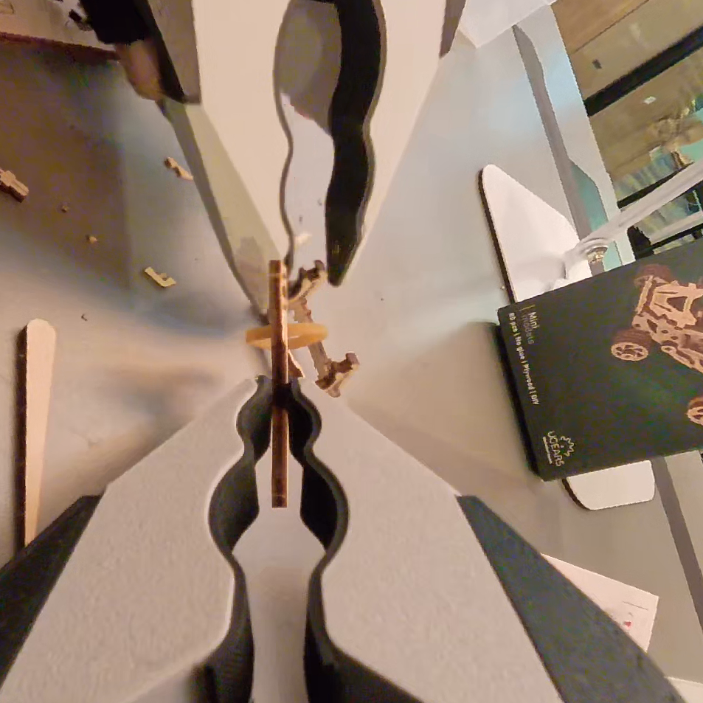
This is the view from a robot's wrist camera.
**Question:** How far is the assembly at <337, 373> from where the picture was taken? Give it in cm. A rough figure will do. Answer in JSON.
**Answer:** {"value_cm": 19}

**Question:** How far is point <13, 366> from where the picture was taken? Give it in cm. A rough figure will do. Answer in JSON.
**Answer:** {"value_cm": 13}

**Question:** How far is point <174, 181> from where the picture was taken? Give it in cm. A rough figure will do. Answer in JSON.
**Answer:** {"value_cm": 19}

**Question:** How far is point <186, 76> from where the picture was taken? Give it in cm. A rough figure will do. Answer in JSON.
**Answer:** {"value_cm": 13}

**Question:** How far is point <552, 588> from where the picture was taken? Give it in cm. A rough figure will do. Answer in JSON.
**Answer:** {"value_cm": 8}

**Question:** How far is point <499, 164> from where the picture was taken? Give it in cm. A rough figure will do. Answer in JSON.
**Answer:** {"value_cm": 45}

